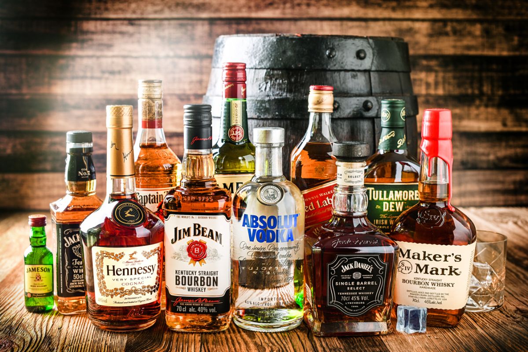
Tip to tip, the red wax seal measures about 0.4 ft.
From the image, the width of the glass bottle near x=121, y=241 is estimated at 0.3 ft.
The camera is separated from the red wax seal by 3.9 ft.
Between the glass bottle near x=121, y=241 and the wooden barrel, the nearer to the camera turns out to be the glass bottle.
